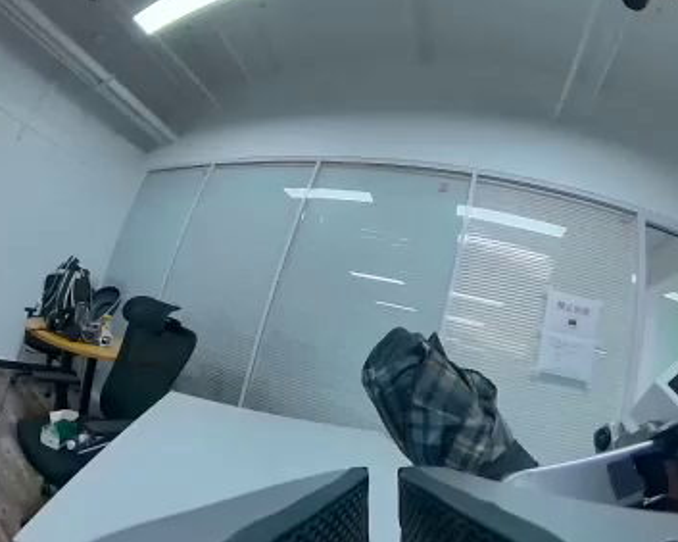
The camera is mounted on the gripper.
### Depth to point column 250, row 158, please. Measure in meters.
2.381 m

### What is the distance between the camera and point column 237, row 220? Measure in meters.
2.193 m

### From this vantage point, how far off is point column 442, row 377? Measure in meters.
0.159 m

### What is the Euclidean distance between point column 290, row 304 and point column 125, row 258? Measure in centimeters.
193.8 cm

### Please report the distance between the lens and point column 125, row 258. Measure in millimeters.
2548 mm

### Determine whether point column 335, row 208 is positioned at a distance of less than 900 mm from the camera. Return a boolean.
false

